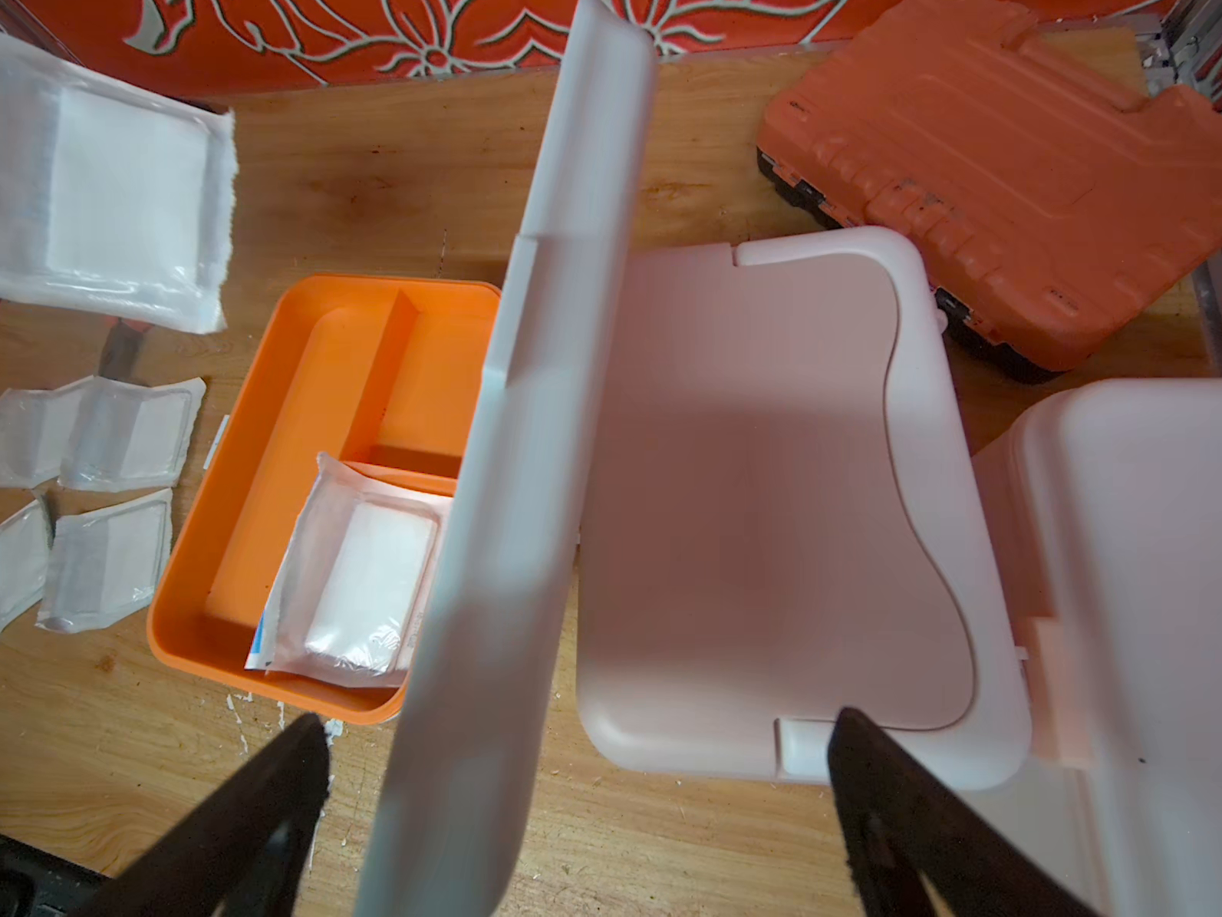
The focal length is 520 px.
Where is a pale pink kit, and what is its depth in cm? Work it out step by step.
Location: (752, 489)
Edge pixels: (802, 783), (812, 233)
Apparent size = √((812 - 802)² + (783 - 233)²) = 550 px
True size ≈ 21.0 cm
Distance = focal length · true size / apparent size = 520 · 21.0 / 550 = 19.9 cm
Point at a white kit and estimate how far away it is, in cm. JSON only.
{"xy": [1174, 593], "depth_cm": 16.7}
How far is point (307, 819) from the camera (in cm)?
8.9
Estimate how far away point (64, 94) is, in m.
0.211
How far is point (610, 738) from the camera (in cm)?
18.5
